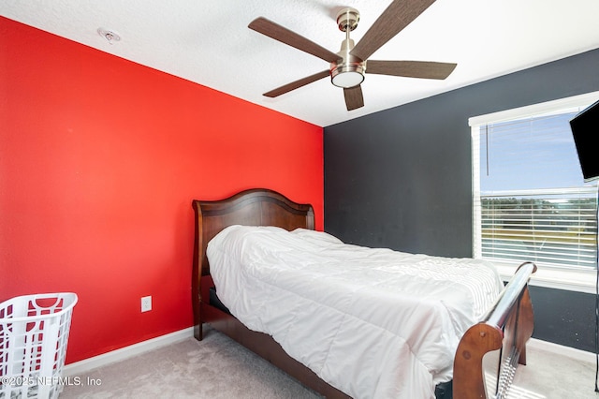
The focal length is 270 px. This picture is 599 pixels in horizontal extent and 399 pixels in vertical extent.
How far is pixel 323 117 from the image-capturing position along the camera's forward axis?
12.4 ft

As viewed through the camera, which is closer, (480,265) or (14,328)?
(14,328)

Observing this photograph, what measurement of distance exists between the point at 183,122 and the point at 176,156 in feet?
1.18

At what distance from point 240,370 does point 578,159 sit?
3.01 m

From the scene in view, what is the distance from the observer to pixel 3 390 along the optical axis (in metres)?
1.45

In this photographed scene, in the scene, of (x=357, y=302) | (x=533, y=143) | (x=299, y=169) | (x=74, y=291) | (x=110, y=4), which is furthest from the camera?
(x=299, y=169)

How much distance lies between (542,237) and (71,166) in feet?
13.1

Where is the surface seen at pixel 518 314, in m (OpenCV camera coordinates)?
(1.50, 0.78, 1.83)

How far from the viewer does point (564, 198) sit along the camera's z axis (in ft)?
7.57

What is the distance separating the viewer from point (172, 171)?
256 centimetres

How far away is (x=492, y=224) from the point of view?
2697 millimetres

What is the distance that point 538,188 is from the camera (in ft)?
7.97

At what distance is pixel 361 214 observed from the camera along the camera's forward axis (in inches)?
146

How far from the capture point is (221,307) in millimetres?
2297

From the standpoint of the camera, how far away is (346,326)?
1373mm

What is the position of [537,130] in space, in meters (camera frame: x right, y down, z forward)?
(2.17, -0.63, 2.45)

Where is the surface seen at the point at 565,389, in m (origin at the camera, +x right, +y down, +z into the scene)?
(1.80, 1.28, 1.81)

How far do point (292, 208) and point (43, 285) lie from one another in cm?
241

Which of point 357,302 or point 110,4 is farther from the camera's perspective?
point 110,4

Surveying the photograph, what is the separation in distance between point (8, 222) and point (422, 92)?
374 centimetres

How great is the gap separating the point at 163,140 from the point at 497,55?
3022 mm

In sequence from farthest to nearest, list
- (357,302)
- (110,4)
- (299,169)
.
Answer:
(299,169), (110,4), (357,302)

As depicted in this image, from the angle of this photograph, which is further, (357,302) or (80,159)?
(80,159)
